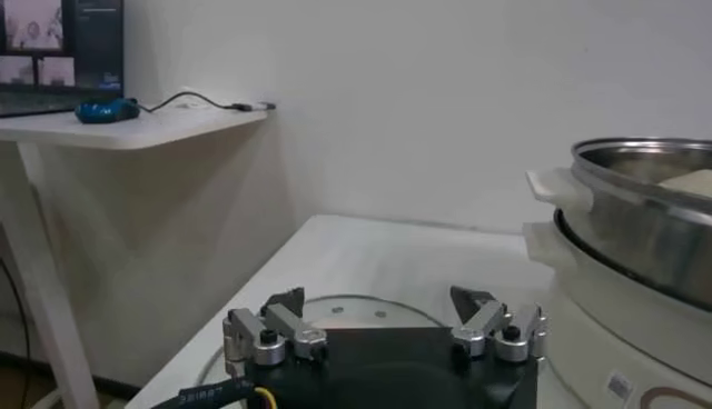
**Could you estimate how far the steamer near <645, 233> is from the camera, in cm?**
25.5

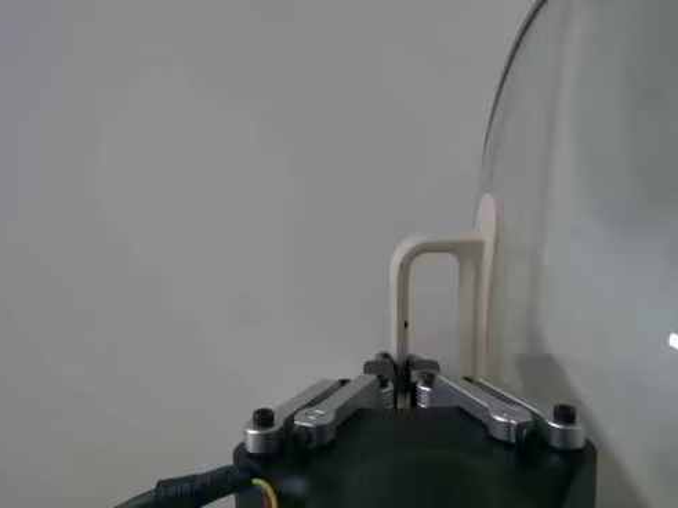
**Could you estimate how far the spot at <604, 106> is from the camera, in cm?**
40.5

